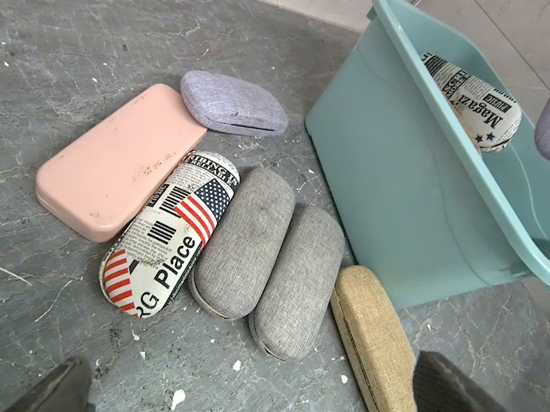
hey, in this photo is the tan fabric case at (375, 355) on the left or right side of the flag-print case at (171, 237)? Right.
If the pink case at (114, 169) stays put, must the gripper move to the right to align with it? Nope.
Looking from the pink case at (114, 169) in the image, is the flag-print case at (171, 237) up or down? Down.
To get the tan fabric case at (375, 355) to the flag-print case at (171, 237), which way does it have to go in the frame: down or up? Up.
